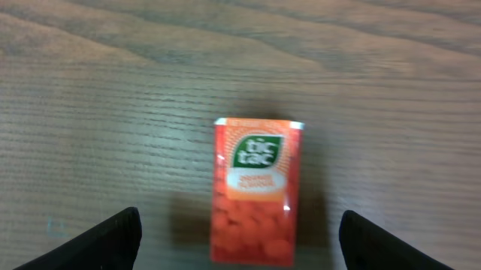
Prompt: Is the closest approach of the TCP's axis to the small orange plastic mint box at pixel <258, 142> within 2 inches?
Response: yes

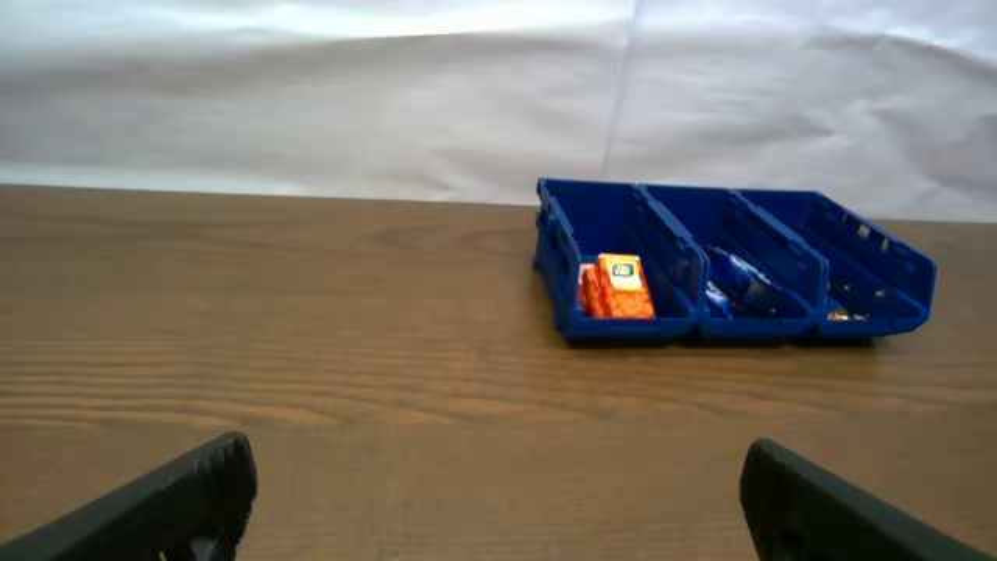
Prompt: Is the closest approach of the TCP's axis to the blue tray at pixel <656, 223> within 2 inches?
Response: no

